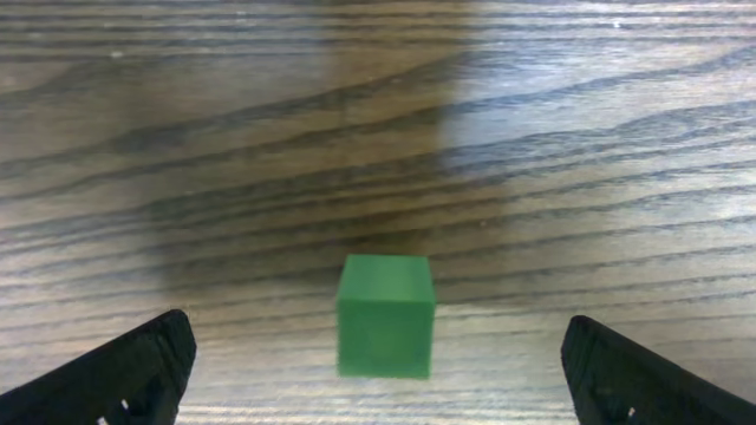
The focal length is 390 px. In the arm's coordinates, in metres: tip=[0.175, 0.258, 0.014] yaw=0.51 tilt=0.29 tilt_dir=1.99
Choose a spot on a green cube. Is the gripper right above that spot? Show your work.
Green cube: at (386, 318)
Spot straight below the gripper: (380, 327)
Offset right in the image ≈ 0.001 m
Offset up in the image ≈ 0.003 m
Image right, in the arm's axes = (cos(yaw), sin(yaw)) = (cos(0.51), sin(0.51)) = (0.873, 0.488)
Image up, in the arm's axes = (-sin(yaw), cos(yaw)) = (-0.488, 0.873)
Move = offset right × image right + offset up × image up = 0.001 × (0.873, 0.488) + 0.003 × (-0.488, 0.873) = (-0.001, 0.003) m
Target = tip + move = (0.175, 0.258) + (-0.001, 0.003) = (0.174, 0.261) m
Distance to move = √((-0.001)² + 0.003²) = 0.003 m
Lined up (within 0.02 m)? 0.003 < 0.02, so yes
